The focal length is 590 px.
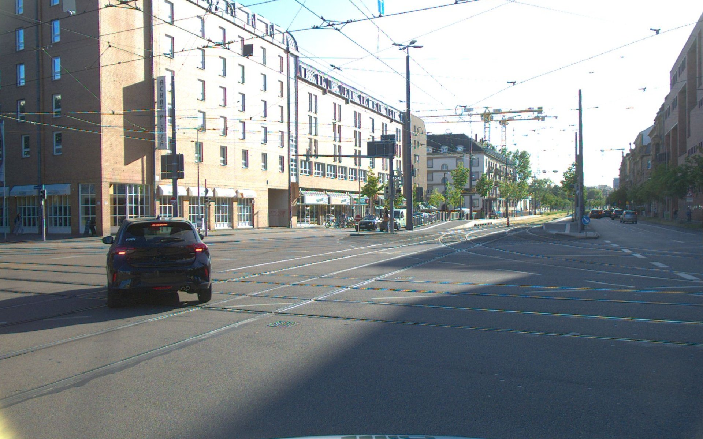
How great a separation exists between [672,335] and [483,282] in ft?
16.7

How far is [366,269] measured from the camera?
47.4 feet

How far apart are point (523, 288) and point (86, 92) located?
4189cm

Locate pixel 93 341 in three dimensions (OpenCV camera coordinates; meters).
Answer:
(-2.96, 1.35, 6.62)

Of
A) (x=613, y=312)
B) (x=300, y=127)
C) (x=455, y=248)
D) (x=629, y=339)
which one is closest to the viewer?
(x=629, y=339)

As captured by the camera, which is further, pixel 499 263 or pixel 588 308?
pixel 499 263

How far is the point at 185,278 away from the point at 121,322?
1944 millimetres

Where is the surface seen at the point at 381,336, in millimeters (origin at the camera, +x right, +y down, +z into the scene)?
(284, 1340, 6917)

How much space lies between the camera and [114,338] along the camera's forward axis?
6850 mm

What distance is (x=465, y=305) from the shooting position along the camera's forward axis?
358 inches

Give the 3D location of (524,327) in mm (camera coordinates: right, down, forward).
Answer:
(2090, 1334, 7410)

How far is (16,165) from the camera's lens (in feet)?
159

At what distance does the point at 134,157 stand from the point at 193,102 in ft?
29.2

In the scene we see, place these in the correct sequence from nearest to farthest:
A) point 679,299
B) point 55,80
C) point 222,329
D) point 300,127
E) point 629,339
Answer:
point 629,339, point 222,329, point 679,299, point 55,80, point 300,127

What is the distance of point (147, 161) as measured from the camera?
47.9m

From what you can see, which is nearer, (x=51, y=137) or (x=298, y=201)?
(x=51, y=137)

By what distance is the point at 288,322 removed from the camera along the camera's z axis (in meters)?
7.74

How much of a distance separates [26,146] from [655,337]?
170 feet

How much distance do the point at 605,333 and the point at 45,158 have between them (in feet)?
160

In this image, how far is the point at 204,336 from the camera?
6.97m

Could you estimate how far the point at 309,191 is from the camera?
74.2m

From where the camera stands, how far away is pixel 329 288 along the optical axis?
36.0 ft

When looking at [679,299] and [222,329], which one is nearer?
[222,329]
